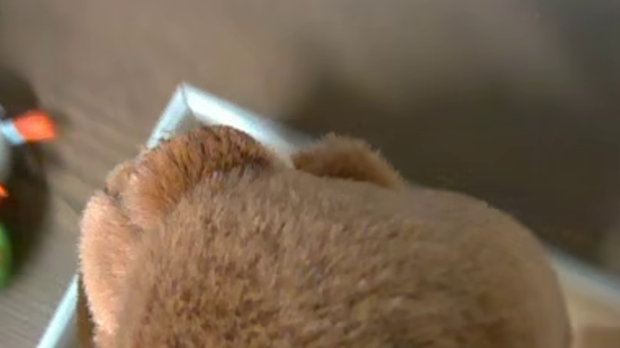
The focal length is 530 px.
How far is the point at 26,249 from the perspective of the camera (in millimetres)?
287

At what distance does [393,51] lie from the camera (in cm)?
29.4

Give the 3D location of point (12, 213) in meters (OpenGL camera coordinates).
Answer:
(-0.165, -0.022, -0.293)

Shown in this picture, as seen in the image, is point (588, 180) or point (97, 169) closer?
point (588, 180)

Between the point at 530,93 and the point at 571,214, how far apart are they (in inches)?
2.62

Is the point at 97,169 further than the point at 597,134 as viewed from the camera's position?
Yes

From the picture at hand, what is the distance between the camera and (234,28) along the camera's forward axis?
30.6cm

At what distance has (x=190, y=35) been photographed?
0.31 m

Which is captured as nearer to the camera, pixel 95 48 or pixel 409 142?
pixel 409 142

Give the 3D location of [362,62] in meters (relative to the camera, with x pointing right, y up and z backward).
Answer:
(0.029, 0.061, -0.294)

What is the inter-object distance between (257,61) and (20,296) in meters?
0.18

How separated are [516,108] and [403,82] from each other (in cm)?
6.1

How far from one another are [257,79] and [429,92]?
3.70 inches

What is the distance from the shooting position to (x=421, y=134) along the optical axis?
0.28 meters

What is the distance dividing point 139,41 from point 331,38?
0.363 feet

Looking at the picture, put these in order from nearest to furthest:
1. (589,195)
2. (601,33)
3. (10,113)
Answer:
(589,195)
(601,33)
(10,113)

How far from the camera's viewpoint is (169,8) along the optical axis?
313 mm

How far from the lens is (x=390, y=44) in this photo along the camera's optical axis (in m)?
0.29

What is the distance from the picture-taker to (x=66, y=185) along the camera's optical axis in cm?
29.3

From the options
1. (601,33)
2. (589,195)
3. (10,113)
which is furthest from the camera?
(10,113)

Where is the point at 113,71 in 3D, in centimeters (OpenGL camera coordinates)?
(-11.3, 5.9, -30.7)

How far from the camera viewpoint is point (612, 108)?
27.5cm

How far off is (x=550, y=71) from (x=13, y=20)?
1.018ft
